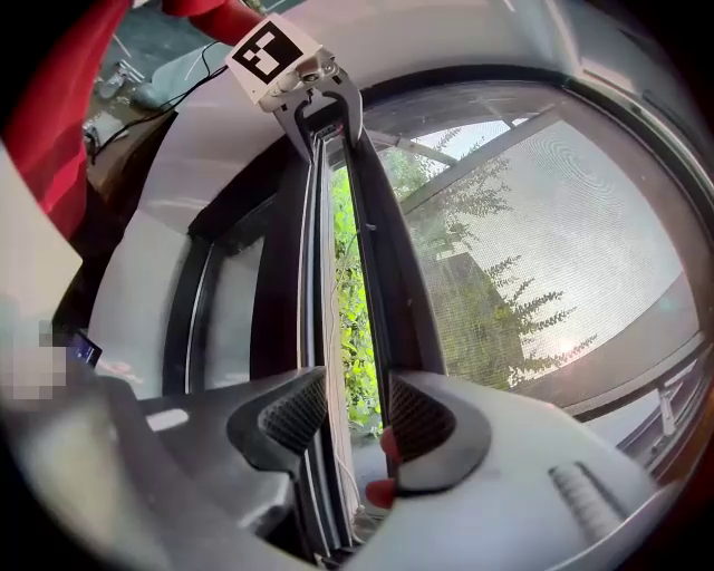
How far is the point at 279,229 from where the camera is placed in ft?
0.663

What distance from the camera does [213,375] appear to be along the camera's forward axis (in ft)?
1.649

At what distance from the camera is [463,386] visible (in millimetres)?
60

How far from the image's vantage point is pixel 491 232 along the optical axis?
0.353 meters

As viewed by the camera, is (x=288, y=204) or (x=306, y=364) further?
(x=288, y=204)

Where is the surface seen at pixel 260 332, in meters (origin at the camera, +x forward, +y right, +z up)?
(0.166, -0.100, -0.050)

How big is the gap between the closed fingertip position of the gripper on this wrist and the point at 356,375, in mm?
386

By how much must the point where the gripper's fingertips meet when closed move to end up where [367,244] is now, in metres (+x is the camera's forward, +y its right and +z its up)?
(0.023, 0.017, 0.085)

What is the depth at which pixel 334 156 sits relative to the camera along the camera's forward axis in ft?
1.294

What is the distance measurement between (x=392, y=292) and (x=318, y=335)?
2.79 inches

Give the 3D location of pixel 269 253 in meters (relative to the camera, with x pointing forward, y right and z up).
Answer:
(0.202, -0.108, 0.041)

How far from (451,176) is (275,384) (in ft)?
2.034

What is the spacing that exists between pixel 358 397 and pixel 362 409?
0.124 ft

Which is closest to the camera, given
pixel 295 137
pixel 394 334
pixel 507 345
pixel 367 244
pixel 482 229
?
pixel 394 334

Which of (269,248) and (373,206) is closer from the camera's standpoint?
(373,206)

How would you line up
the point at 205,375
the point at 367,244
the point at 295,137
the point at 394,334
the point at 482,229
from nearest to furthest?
the point at 394,334, the point at 367,244, the point at 295,137, the point at 482,229, the point at 205,375

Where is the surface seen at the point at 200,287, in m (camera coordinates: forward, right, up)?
(0.553, -0.624, -0.005)

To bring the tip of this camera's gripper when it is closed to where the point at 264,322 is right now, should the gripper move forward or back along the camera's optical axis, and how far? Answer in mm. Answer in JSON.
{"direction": "forward", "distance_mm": 59}

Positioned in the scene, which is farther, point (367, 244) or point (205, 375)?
point (205, 375)

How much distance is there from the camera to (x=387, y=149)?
0.384m

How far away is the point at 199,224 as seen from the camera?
1.706 ft

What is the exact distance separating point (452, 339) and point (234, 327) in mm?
809

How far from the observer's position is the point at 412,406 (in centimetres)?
6.8

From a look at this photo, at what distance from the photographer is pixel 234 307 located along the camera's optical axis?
0.662 m

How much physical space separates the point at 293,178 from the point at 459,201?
45.5 centimetres

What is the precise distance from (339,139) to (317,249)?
0.358 metres

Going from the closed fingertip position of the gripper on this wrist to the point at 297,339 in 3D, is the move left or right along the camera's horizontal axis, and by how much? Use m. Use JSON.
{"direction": "left", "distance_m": 0.038}
